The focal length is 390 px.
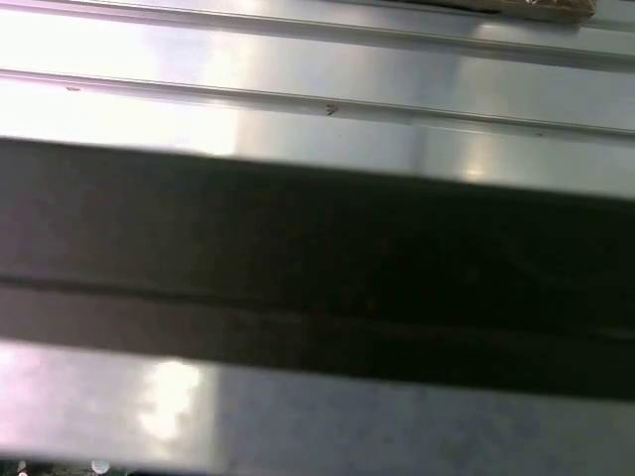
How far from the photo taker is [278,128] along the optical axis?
20.8 centimetres

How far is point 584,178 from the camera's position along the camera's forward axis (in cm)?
20.5

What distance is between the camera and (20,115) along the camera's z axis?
0.661ft

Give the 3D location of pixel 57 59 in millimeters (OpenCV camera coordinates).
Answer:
(-135, -95, 201)

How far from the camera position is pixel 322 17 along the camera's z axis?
0.207 metres

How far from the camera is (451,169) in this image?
0.680 ft

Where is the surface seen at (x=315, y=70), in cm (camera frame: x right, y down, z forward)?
(-0.1, -9.1, 20.7)

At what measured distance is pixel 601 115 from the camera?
206 millimetres

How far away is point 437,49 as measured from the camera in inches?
8.21

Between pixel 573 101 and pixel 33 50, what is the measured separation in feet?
0.934

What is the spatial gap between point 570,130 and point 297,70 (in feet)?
0.488

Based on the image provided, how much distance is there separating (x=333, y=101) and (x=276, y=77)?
0.033m

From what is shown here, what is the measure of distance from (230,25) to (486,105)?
5.61 inches

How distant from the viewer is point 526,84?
208mm

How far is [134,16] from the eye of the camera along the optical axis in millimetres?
203

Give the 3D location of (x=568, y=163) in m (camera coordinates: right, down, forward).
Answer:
(0.133, -0.042, 0.206)

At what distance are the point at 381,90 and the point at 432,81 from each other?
2.8cm

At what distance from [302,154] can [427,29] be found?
0.095 meters
